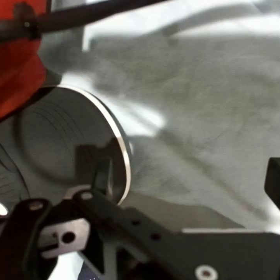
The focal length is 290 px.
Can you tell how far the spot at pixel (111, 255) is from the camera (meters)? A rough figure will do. 0.10
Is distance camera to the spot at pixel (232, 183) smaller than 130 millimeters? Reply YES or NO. NO
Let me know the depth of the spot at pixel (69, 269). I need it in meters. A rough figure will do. 0.25
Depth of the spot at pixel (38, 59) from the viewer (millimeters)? 178
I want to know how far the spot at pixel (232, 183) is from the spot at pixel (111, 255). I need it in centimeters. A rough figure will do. 17
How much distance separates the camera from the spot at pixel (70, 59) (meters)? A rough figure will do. 0.23
